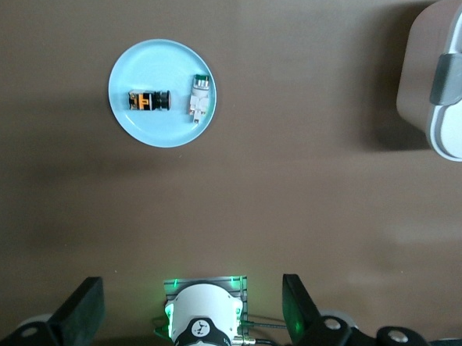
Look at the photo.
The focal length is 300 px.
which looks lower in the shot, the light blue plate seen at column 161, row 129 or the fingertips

The fingertips.

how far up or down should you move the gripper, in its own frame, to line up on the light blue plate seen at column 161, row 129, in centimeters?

9.7 cm up.

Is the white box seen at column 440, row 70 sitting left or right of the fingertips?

Right.

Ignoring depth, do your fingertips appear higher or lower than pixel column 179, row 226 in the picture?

Lower.

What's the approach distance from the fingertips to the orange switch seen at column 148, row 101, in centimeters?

35.5 cm.

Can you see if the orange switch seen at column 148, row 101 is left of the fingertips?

Yes.

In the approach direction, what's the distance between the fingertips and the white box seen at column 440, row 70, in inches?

9.3 in.

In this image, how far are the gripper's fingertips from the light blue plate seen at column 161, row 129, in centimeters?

42.6 cm.

